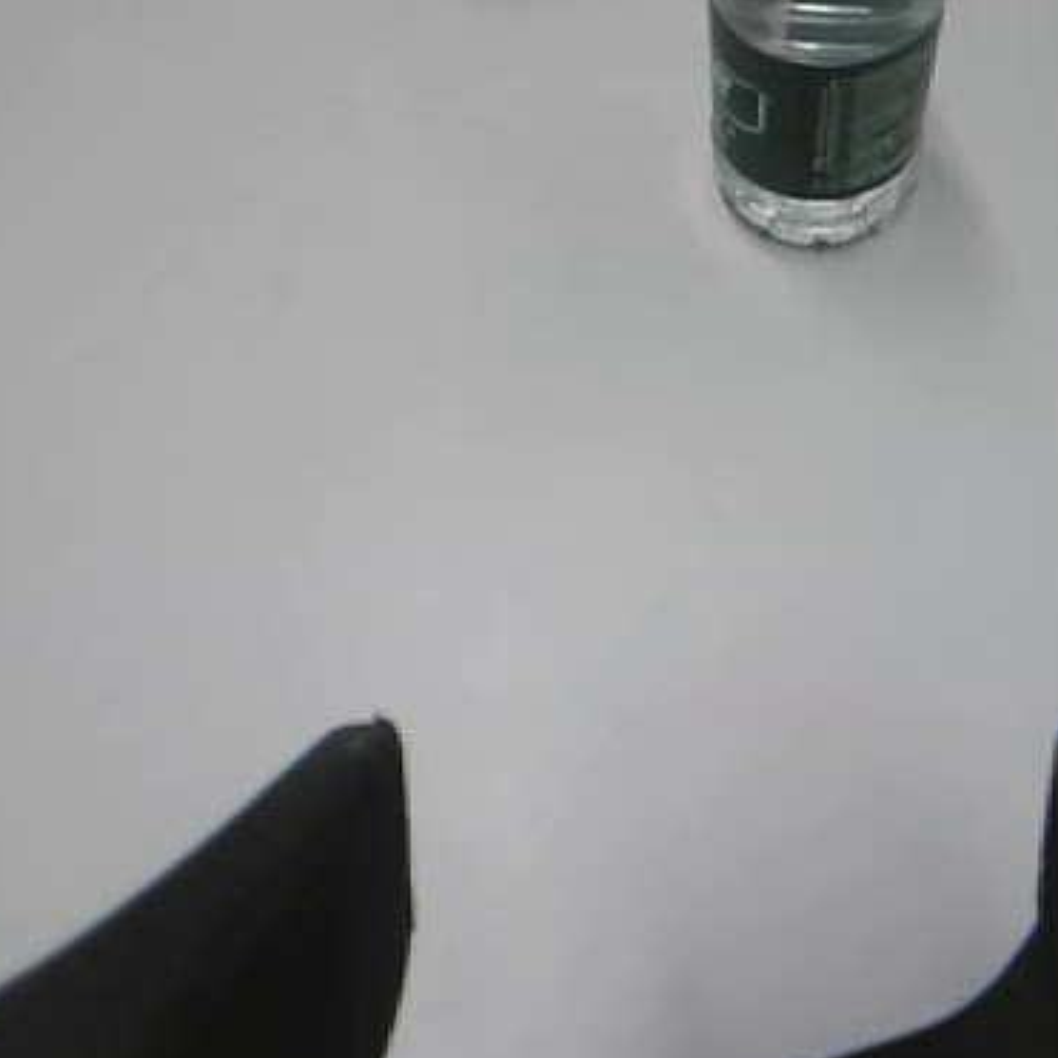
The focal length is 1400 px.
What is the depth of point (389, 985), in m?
0.12
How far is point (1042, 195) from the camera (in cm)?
40.7
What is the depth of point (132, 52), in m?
0.44
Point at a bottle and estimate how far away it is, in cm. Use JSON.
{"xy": [831, 58], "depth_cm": 32.9}
